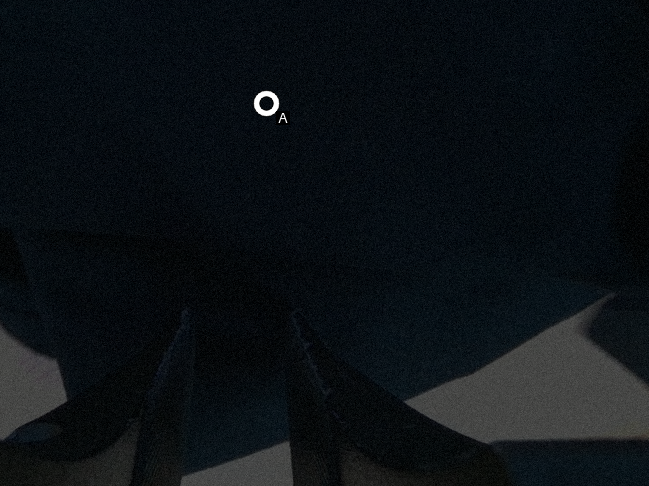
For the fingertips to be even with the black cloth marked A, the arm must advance 21 millimeters.
